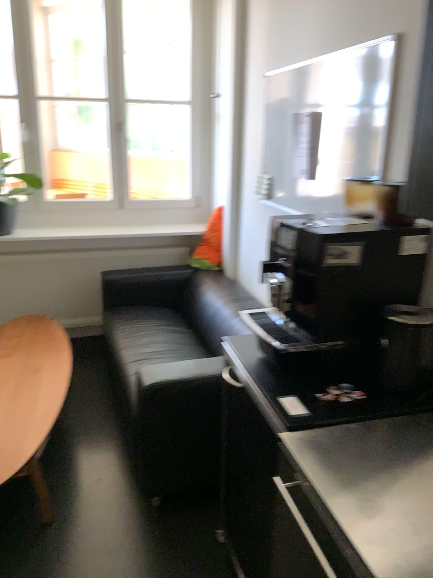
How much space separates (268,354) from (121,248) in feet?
8.14

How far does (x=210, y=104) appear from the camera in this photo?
3740 millimetres

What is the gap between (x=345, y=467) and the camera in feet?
3.49

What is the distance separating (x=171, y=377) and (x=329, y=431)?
3.00 ft

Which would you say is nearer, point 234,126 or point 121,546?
point 121,546

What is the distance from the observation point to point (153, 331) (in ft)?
9.70

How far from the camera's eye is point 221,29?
3.61 m

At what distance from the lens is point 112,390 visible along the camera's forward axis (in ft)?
10.3

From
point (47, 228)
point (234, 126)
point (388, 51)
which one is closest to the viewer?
point (388, 51)

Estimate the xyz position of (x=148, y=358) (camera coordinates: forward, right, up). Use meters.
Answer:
(2.54, -0.35, -0.40)

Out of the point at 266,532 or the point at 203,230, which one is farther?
the point at 203,230

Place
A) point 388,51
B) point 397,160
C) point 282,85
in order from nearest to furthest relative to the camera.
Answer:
point 397,160
point 388,51
point 282,85

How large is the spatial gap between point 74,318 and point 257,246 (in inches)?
62.7

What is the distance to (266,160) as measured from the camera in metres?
2.84

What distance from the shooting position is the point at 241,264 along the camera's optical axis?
3400 millimetres

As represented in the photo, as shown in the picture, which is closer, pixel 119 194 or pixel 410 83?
pixel 410 83

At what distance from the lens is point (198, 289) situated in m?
3.17

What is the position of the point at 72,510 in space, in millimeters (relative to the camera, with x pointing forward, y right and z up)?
(2105, -627, -993)

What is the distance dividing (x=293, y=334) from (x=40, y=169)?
274cm

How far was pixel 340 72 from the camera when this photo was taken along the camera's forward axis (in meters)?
1.98

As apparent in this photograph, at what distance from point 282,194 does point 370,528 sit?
6.57 feet

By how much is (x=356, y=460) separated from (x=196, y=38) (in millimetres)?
3393

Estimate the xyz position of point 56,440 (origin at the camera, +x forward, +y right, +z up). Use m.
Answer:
(2.58, -0.85, -0.84)
